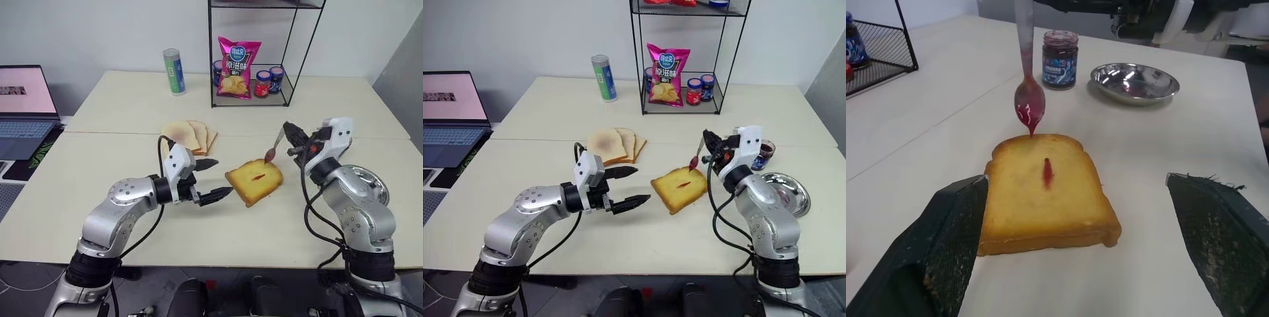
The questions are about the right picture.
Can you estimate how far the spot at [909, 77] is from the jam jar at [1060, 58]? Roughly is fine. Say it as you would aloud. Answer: Two hundred sixty-four millimetres
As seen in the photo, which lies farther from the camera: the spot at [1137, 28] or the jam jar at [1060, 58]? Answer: The jam jar at [1060, 58]
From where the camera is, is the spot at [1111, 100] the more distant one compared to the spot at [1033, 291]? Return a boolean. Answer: True
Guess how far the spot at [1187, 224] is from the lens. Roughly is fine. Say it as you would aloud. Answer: Eighty-six millimetres
